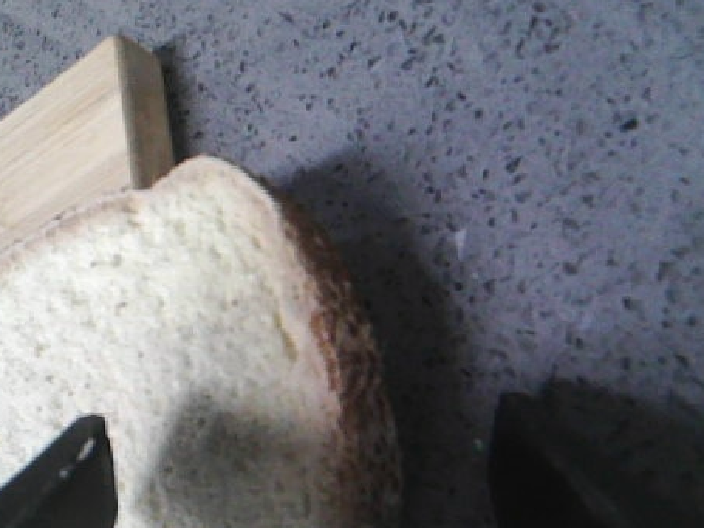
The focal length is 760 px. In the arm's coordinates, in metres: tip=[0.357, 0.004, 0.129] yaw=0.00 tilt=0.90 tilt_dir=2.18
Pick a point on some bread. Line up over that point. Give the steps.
Bread: pixel (183, 310)
Spot straight below the gripper: (313, 464)
Error right in the picture ≈ -0.026 m
Error up in the picture ≈ 0.029 m
Picture right, in the arm's axes = (cos(yaw), sin(yaw)) = (cos(0.00), sin(0.00)) = (1.000, 0.000)
Picture up, in the arm's axes = (-sin(yaw), cos(yaw)) = (0.000, 1.000)
Move = error right × picture right + error up × picture up = -0.026 × (1.000, 0.000) + 0.029 × (0.000, 1.000) = (-0.026, 0.029) m
Goal = tip + move = (0.357, 0.004) + (-0.026, 0.029) = (0.331, 0.033) m
Length of the move = √((-0.026)² + 0.029²) = 0.039 m
Already lined up (within 0.02 m)? 0.039 ≥ 0.02, so no
